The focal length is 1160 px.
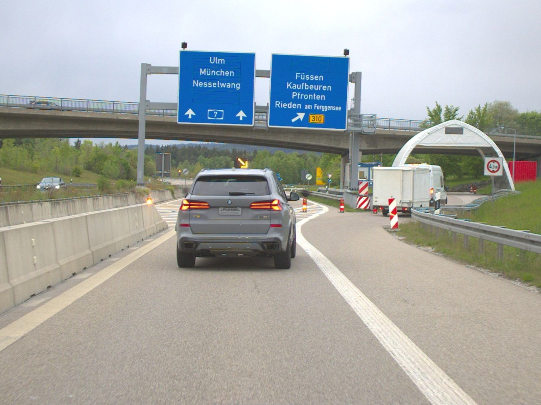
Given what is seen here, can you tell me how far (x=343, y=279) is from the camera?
1847cm

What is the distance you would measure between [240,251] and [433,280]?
314 centimetres

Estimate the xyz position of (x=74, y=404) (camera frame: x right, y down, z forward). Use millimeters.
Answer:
(-1334, 1374, 7893)

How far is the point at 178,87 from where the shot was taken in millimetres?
79128

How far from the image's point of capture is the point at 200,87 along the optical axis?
7930 cm

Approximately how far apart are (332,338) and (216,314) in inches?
91.7

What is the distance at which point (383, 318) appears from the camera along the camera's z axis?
1323 cm

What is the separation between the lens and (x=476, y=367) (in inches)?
384

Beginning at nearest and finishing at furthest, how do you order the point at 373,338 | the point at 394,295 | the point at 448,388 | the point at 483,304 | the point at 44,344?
the point at 448,388
the point at 44,344
the point at 373,338
the point at 483,304
the point at 394,295

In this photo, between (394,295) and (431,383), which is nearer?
(431,383)

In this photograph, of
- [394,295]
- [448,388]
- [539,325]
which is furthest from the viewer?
[394,295]

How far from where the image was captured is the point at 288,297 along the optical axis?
51.1 ft

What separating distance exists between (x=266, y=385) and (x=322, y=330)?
338cm

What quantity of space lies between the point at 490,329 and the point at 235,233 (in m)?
7.23

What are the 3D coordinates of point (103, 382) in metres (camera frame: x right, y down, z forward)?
(-1.27, 1.36, 8.80)

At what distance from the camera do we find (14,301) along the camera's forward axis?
13109mm

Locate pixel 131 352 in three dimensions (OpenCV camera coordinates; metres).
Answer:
(-1.24, 1.33, 10.32)

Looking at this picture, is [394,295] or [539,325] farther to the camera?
[394,295]

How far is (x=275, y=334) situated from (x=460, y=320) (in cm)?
252

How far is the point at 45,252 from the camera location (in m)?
15.6

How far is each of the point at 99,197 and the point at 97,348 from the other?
39.4 meters

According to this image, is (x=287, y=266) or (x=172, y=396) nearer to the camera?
(x=172, y=396)

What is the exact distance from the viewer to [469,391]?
8597 mm
